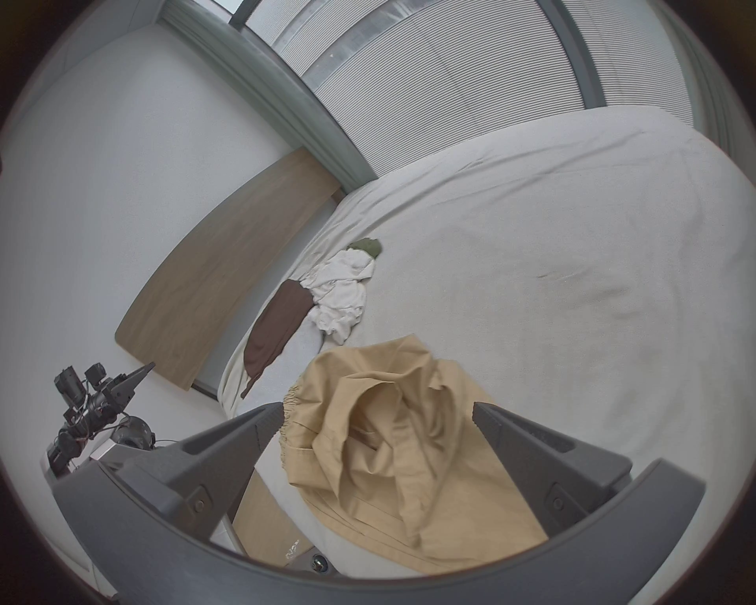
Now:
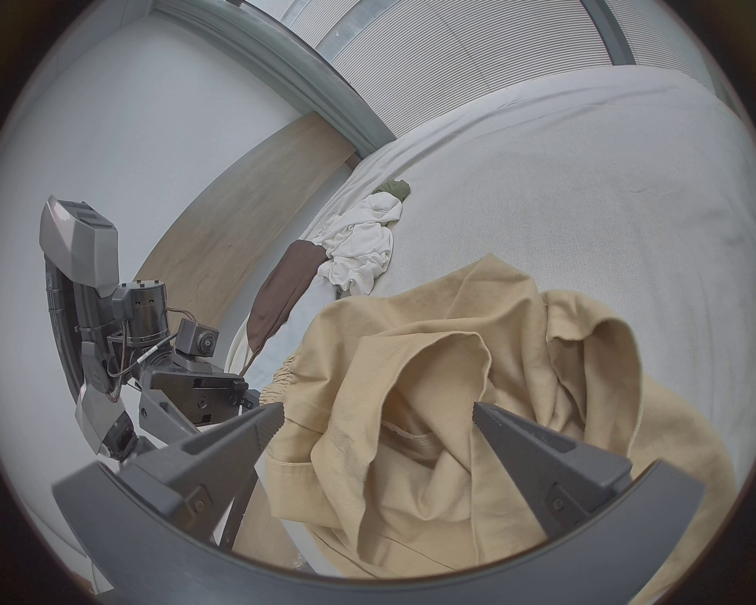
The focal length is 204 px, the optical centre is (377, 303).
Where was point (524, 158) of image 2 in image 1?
[468, 235]
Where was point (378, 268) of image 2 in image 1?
[353, 320]
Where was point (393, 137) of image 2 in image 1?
[375, 176]
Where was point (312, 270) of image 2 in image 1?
[302, 313]
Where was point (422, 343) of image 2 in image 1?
[369, 385]
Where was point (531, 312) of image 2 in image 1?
[422, 373]
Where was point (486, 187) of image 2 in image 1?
[435, 260]
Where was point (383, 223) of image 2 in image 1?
[359, 280]
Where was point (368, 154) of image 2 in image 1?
[352, 190]
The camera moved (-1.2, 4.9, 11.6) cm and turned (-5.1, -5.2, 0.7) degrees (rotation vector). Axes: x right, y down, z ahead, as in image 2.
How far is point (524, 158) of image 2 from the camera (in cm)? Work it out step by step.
Match in image 1: (468, 235)
Lens distortion: too large to triangulate
Depth by eye ≈ 22.4 cm
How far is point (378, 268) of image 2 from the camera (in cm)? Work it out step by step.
Match in image 1: (353, 320)
Lens distortion: small
With the camera's turn undone = (353, 320) rotated by (5.1, 5.2, -0.7) degrees = (372, 302)
Disparity in y = 302 - 268 = 34 px
Pixels from centre = 302 - 303 = -1 px
Depth = (focal length · move down - pixels from centre · move ahead) / disparity = (204 · 4.9 - (-1) · 11.6) / 34 = (999.6 - (-11.6)) / 34 = 1011.2 / 34 = 29.7 cm
